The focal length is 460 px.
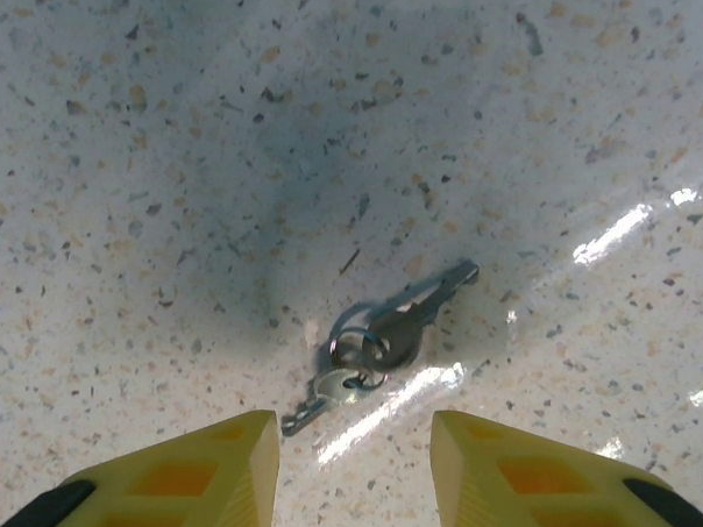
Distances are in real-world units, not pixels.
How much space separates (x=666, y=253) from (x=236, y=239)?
0.088 meters

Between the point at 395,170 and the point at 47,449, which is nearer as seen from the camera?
the point at 395,170

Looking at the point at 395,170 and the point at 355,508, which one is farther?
the point at 355,508

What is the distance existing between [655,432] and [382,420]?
0.213ft

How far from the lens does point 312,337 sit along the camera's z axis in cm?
10.5

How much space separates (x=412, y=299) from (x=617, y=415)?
0.187 feet

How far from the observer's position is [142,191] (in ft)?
0.313

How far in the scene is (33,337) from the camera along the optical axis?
112 mm

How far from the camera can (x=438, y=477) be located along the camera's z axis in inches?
3.44

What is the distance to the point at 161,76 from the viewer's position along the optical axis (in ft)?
0.283

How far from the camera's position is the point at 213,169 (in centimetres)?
9.2

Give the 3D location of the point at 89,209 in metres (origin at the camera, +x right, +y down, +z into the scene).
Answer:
(-0.057, -0.012, 0.098)

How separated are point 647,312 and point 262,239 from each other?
0.083 metres

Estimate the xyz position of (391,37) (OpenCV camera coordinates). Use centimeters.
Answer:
(0.7, -4.0, 8.1)

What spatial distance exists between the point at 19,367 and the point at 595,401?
0.143 metres

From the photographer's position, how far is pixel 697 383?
102mm

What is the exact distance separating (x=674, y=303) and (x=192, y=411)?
115 mm

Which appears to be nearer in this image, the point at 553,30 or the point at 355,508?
the point at 553,30

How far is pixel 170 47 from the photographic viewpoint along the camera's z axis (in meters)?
0.084

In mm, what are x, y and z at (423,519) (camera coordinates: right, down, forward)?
(20, 70, 124)

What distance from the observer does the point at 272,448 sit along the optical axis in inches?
3.52
